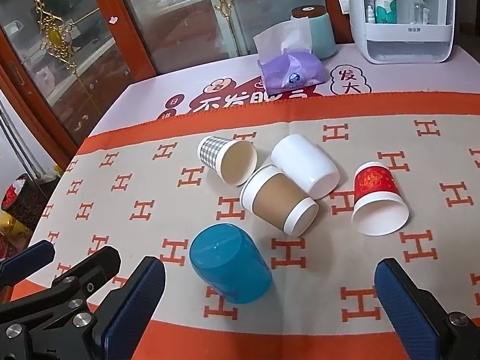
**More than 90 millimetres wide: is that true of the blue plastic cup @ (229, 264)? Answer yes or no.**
No

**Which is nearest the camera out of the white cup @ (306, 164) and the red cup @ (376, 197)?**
Pretty sure it's the red cup.

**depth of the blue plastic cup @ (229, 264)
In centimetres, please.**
The blue plastic cup @ (229, 264) sits about 26.4 centimetres away.

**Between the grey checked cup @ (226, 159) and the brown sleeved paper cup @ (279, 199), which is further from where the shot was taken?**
The grey checked cup is more distant.

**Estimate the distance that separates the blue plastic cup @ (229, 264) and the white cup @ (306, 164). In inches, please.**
Just about 7.3 inches.

